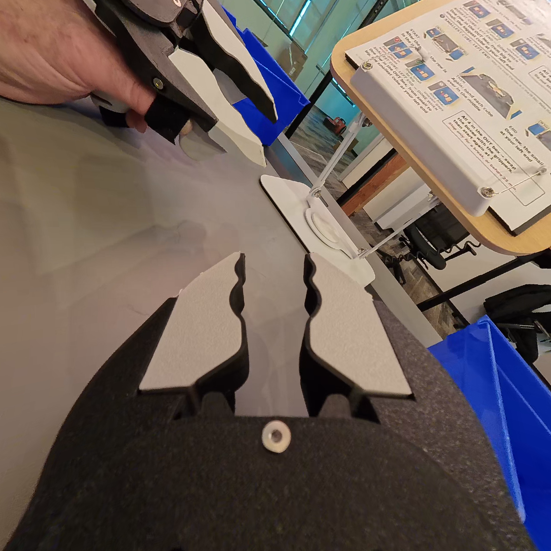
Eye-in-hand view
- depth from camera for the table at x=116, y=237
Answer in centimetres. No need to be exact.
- Approx. 16 centimetres.
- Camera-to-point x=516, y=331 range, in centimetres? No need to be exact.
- Approx. 301 centimetres.
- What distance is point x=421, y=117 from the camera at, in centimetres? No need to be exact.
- Approx. 25 centimetres.
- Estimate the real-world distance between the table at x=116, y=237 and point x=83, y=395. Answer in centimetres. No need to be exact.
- Approx. 13 centimetres.
